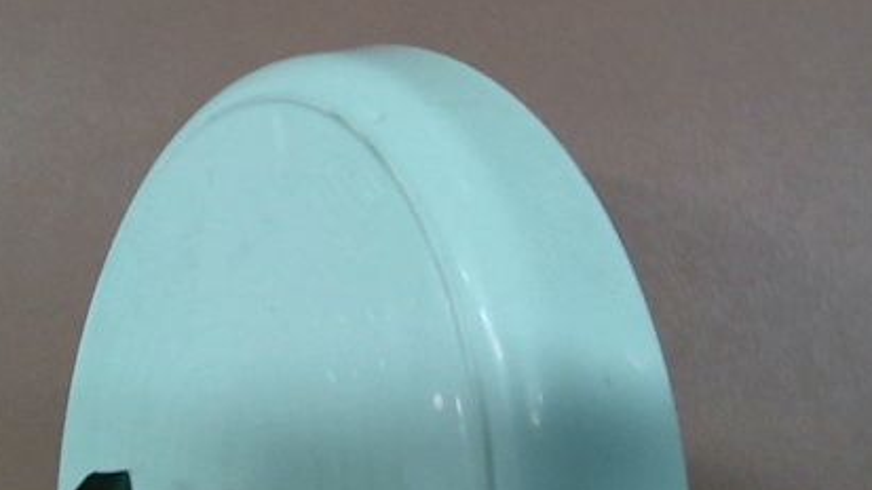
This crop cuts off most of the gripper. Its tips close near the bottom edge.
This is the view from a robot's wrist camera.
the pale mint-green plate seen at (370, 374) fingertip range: 2.4 inches
